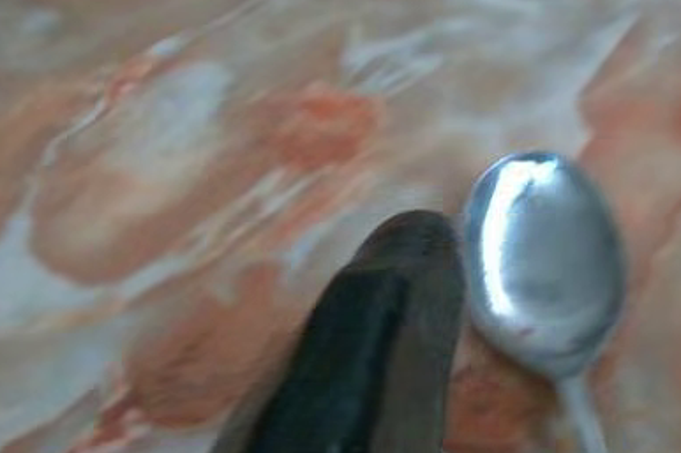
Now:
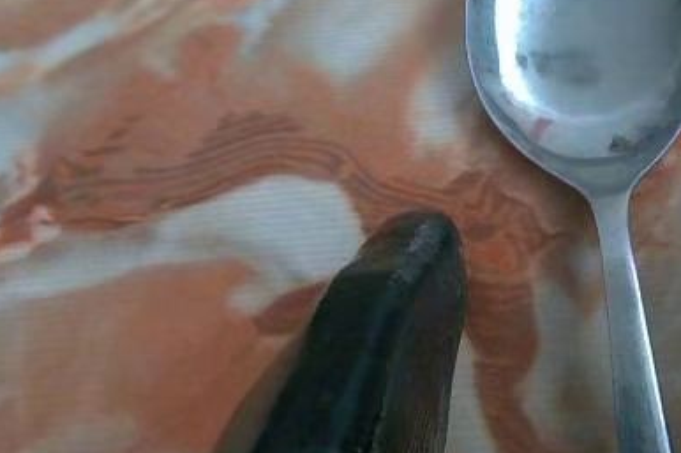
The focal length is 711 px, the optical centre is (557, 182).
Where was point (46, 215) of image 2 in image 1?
[137, 416]
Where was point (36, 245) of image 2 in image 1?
[129, 441]
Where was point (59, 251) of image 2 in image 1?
[149, 444]
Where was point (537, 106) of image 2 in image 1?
[514, 318]
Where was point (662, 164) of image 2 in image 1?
[605, 352]
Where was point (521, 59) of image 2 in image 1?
[502, 284]
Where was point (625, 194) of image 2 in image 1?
[582, 374]
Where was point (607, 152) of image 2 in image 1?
[567, 347]
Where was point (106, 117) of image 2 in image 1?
[180, 336]
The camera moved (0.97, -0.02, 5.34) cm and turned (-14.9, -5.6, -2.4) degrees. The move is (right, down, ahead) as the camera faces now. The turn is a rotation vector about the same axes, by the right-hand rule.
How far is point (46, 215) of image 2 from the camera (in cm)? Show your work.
Same point in image 1: (137, 416)
Lens distortion: small
Corrected for the turn = (137, 416) rotated by (14.9, 5.6, 2.4) degrees = (237, 202)
Shift in x = 237 - 46 = 191 px
Pixels from centre = 237 - 557 = -320 px
Depth = (focal length × move right - pixels from centre × move ahead) / shift = (711 × 0.97 - (-320) × 5.34) / 191 = (689.67 - (-1708.8)) / 191 = 2398.47 / 191 = 12.6 cm
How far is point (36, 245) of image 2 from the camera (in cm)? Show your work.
Same point in image 1: (129, 441)
Lens distortion: small
Corrected for the turn = (129, 441) rotated by (14.9, 5.6, 2.4) degrees = (232, 223)
Shift in x = 232 - 36 = 196 px
Pixels from centre = 232 - 557 = -325 px
Depth = (focal length × move right - pixels from centre × move ahead) / shift = (711 × 0.97 - (-325) × 5.34) / 196 = (689.67 - (-1735.5)) / 196 = 2425.17 / 196 = 12.4 cm
